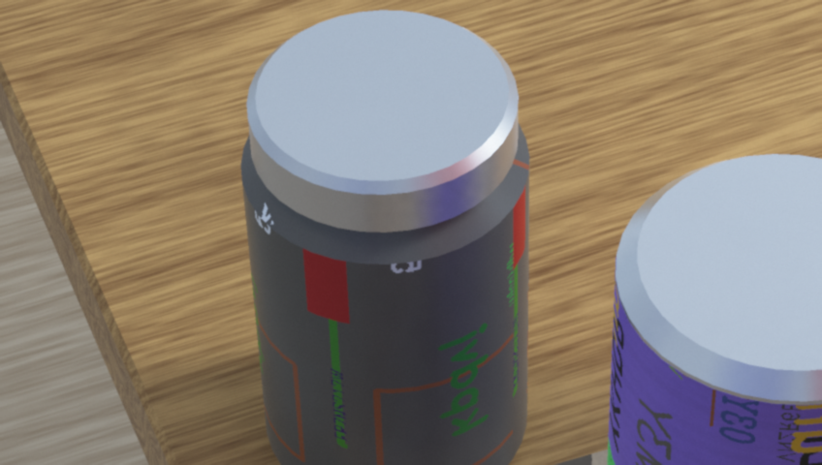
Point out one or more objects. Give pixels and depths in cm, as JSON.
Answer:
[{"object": "jar", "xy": [389, 244], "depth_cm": 56.0}]

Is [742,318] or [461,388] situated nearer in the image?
[742,318]

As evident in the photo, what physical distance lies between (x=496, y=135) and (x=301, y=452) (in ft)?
0.332

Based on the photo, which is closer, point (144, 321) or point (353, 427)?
point (353, 427)

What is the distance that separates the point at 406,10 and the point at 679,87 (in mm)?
82

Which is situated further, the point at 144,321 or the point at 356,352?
the point at 144,321

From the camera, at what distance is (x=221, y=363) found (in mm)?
662

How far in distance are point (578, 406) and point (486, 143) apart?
114 millimetres

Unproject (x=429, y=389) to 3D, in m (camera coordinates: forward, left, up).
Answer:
(0.590, -0.004, -0.035)

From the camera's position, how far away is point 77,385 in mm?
1831

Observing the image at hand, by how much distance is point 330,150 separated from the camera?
21.88 inches

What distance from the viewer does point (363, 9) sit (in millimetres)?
756

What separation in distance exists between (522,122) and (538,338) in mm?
79

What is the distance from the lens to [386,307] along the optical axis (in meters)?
0.569

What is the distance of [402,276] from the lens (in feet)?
1.848

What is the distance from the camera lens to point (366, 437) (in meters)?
0.600

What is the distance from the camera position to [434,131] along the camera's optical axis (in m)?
0.559

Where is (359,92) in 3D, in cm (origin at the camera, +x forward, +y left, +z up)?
(56.8, 1.1, 3.0)
